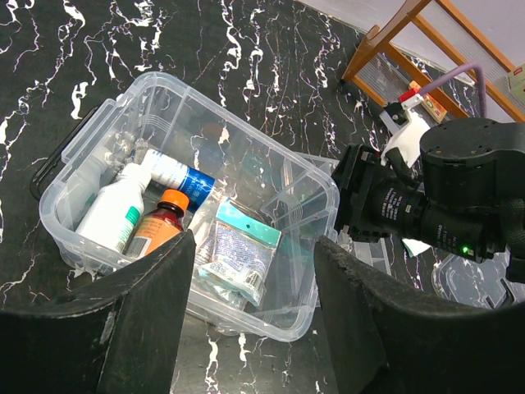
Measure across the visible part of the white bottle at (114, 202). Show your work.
Actual size ~ 4.1 cm
Edges: (99, 194), (139, 215)
Size in the image = sqrt((139 - 99)**2 + (215 - 194)**2) = 45 px
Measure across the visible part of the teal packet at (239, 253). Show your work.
Actual size ~ 6.1 cm
Edges: (215, 245), (270, 263)
Size in the image = sqrt((270 - 215)**2 + (263 - 245)**2) = 58 px
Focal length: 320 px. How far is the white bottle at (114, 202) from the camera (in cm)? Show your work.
Depth = focal length * actual size / size in the image = 320 * 4.1 / 45 = 29.2 cm
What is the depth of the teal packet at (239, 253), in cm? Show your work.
Depth = focal length * actual size / size in the image = 320 * 6.1 / 58 = 33.7 cm
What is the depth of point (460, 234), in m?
0.263
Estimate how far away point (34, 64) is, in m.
0.354
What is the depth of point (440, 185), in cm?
24.7
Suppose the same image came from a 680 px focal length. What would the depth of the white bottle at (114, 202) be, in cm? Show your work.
Depth = focal length * actual size / size in the image = 680 * 4.1 / 45 = 62.0 cm
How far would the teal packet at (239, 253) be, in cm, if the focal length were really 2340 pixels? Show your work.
Depth = focal length * actual size / size in the image = 2340 * 6.1 / 58 = 246.1 cm
